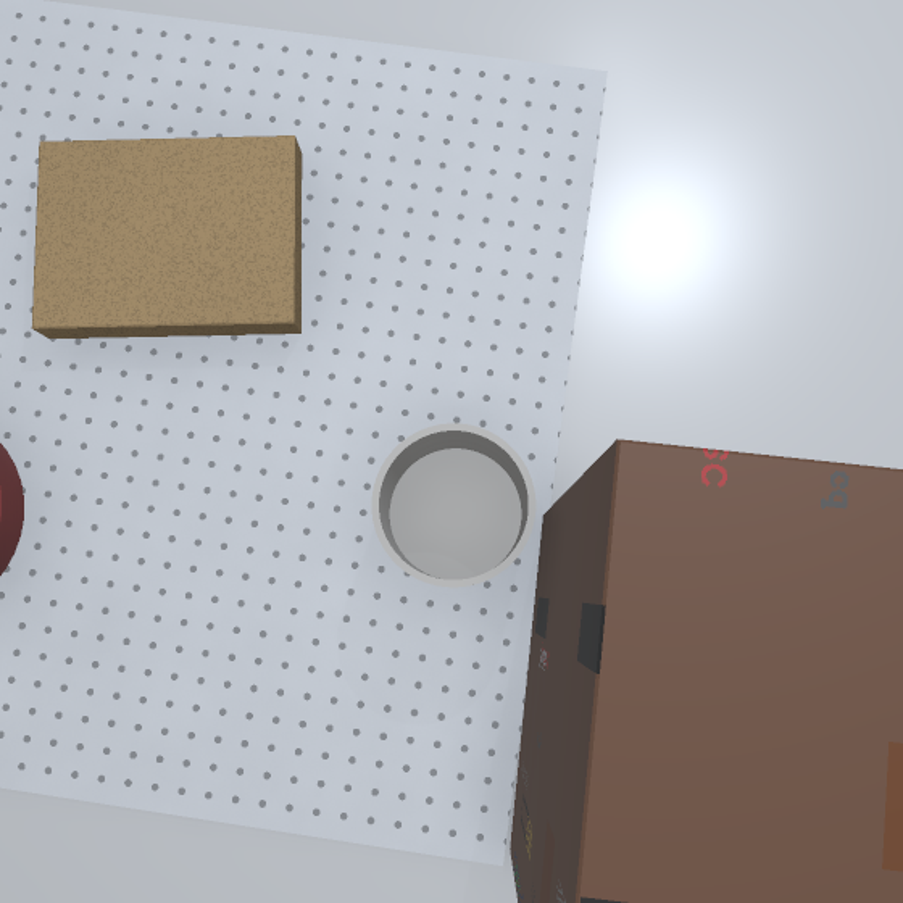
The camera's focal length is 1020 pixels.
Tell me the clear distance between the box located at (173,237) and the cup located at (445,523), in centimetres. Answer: 8.3
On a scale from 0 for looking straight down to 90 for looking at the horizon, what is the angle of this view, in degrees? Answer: 8
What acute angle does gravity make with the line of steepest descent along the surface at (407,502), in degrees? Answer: 90
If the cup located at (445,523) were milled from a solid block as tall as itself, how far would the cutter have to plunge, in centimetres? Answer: 5.4
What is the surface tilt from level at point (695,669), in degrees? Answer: 0
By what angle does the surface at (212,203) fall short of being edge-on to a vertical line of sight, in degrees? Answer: 90
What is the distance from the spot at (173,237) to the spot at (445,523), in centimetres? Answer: 18.9
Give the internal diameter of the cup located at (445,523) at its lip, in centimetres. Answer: 6.3
